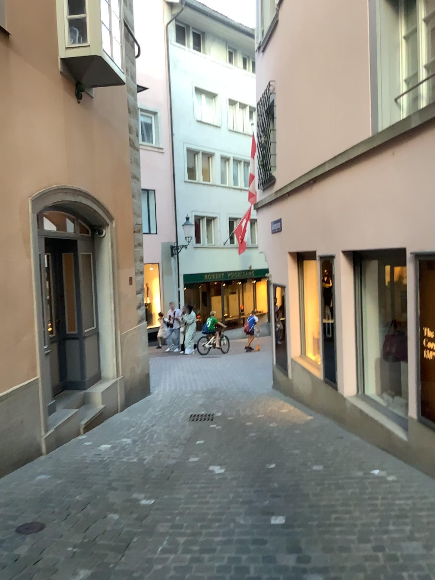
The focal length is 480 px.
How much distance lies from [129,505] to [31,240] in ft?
8.72

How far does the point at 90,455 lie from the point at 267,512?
2.19 meters

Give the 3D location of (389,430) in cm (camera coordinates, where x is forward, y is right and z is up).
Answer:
(477, 171, -145)

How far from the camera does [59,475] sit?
13.9 ft

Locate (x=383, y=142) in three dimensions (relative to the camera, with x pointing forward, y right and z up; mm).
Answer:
(4344, 1495, 1267)

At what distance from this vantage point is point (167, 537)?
303cm

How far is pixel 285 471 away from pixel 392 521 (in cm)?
121

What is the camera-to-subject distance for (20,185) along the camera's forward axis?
15.5 feet

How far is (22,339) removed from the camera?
182 inches

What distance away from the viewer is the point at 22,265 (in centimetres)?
461

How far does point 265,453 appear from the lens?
474 cm

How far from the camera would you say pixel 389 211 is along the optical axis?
4391 millimetres

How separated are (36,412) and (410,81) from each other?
4.65 metres

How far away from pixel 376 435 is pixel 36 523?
327 centimetres

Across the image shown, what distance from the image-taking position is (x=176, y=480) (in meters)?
4.09

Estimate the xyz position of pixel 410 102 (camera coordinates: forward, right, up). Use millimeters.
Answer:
(4273, 1711, 1607)

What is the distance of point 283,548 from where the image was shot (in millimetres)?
2834
